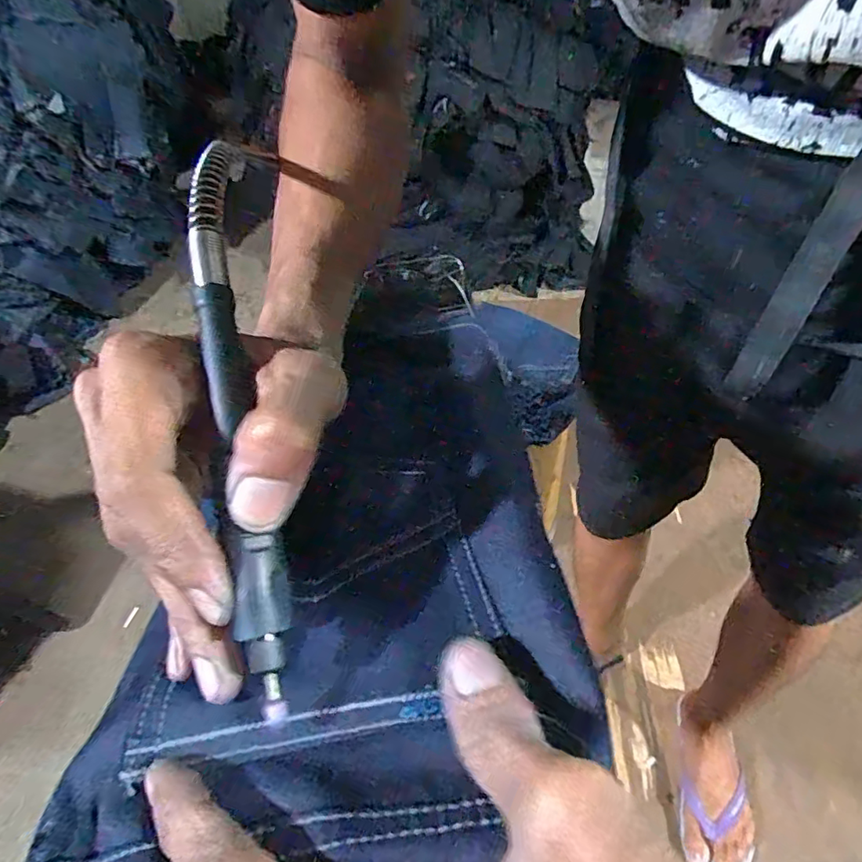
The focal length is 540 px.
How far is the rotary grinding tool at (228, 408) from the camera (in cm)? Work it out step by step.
Edges: (246, 145), (264, 722)
Actual size across the line of sight: about 20.5 cm
Size in the image = sqrt((264 - 246)^2 + (722 - 145)^2) = 577 px
Depth = focal length * actual size / size in the image = 540 * 20.5 / 577 = 19.2 cm
